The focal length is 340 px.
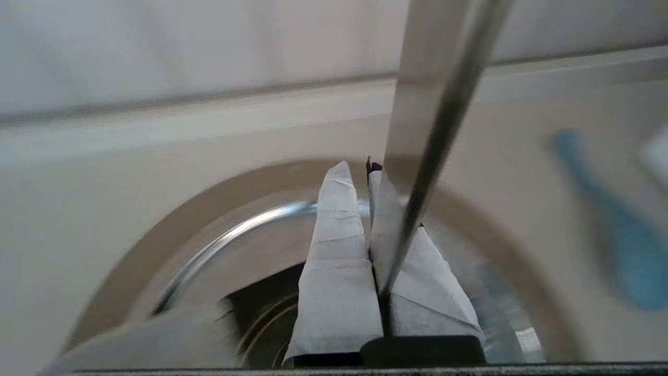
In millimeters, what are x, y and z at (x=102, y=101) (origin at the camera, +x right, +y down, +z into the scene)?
(-188, -71, 268)

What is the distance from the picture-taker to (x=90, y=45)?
0.760 feet

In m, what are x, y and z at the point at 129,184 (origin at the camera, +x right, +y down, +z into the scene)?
(-0.164, -0.003, 0.265)

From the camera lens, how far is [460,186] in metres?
0.270

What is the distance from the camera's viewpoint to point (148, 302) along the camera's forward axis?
21.3 centimetres

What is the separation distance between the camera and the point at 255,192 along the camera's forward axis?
0.257 metres

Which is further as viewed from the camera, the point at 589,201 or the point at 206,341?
the point at 589,201

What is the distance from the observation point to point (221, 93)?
0.283m

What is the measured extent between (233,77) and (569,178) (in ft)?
0.944

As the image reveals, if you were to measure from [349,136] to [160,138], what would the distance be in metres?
0.160

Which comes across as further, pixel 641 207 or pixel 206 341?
pixel 641 207

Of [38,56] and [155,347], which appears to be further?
[38,56]

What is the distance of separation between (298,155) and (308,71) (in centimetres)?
7.1

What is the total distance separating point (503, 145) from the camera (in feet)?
0.954

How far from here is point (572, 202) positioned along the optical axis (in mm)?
262

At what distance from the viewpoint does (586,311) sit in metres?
0.219

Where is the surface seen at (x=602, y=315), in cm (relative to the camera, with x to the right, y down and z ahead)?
(17.5, 8.3, 21.8)

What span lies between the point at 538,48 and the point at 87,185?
0.403 meters

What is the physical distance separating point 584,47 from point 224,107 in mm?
334

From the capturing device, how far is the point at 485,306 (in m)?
0.217

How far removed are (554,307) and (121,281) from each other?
288mm
